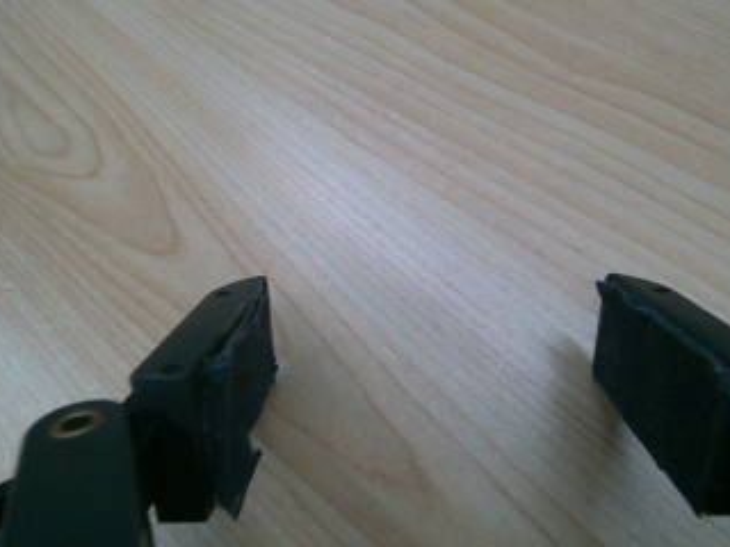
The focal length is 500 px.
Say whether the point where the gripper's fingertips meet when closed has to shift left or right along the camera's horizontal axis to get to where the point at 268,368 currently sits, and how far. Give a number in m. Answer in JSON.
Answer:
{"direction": "left", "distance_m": 0.033}

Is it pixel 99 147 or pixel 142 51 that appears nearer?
pixel 99 147

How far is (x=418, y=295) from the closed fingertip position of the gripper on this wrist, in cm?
0.5

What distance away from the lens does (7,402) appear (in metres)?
0.108

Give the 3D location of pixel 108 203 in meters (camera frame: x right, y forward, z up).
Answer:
(-0.067, 0.134, 0.018)

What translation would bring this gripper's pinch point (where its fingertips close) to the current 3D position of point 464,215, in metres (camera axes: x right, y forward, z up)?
(0.010, 0.015, 0.021)

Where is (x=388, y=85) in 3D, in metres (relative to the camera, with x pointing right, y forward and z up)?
(0.008, 0.153, 0.058)

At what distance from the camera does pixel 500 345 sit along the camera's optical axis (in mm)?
108

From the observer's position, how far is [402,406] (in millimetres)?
103

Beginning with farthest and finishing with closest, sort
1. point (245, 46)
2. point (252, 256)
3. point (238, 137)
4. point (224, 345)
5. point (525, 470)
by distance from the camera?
point (245, 46) > point (238, 137) > point (252, 256) > point (525, 470) > point (224, 345)

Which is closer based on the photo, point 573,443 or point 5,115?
point 573,443

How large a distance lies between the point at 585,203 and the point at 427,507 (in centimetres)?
8.4

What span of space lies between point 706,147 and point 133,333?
158 mm

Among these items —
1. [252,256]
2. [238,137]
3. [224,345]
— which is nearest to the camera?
[224,345]

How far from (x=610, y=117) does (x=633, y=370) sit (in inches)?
3.72

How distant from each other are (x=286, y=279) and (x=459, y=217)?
1.82 inches

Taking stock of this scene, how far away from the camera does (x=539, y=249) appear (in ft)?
0.394

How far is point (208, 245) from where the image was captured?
12.6 centimetres

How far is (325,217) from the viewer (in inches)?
5.05

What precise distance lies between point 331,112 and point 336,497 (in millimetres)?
105

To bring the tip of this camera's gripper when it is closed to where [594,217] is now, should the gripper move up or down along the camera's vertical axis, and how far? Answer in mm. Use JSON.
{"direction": "up", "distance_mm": 21}

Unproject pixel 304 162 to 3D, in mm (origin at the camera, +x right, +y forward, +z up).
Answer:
(-16, 138, 31)

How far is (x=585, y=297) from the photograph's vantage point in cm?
11.3

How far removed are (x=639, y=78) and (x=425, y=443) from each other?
131 mm

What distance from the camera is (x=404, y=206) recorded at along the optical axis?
12.9 cm

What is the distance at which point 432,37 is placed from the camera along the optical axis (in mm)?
164
